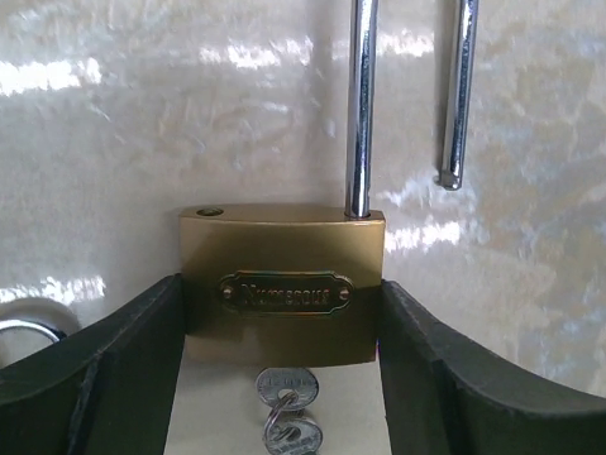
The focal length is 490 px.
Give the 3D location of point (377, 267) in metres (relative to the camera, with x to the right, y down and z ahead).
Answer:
(0.021, 0.011, 0.139)

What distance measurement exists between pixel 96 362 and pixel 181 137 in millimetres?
74

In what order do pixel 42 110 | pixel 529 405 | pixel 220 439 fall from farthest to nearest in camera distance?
pixel 220 439 > pixel 42 110 > pixel 529 405

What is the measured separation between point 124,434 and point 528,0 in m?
0.164

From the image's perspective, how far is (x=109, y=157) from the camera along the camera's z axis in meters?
0.139

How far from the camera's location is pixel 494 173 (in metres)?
0.164

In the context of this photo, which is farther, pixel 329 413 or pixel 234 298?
pixel 329 413

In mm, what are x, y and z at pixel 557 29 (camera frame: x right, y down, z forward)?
(83, -65, 157)

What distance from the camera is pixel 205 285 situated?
0.139 meters

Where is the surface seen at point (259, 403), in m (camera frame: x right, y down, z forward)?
(-0.014, 0.059, 0.167)

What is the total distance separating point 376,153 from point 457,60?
3.8cm

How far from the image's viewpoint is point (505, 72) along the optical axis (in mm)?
157

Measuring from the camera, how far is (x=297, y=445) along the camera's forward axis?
17.1cm

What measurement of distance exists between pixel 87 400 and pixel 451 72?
13.3cm

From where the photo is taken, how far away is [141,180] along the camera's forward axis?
5.61 inches

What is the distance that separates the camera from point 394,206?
16.0cm

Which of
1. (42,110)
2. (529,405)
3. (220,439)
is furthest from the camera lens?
(220,439)

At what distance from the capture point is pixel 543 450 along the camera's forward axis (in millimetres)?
48

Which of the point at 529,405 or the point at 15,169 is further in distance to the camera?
the point at 15,169

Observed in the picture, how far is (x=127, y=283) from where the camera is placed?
0.149m

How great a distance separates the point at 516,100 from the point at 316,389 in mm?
115

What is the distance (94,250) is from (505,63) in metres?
0.140

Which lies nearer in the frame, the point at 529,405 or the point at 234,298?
the point at 529,405
